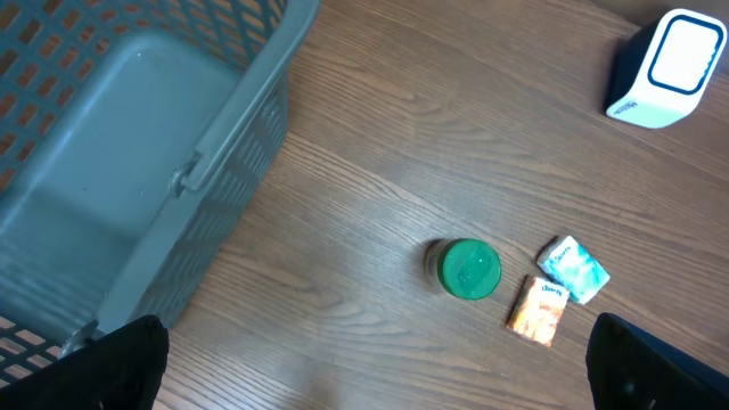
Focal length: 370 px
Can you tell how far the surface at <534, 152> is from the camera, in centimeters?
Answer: That's 51 cm.
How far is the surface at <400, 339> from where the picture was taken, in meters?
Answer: It's about 0.46 m away.
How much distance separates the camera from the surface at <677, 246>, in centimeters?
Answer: Close to 51 cm.
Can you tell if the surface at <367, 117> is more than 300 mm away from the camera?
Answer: Yes
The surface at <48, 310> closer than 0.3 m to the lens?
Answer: No
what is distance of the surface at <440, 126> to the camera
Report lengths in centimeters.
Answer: Approximately 50 cm.
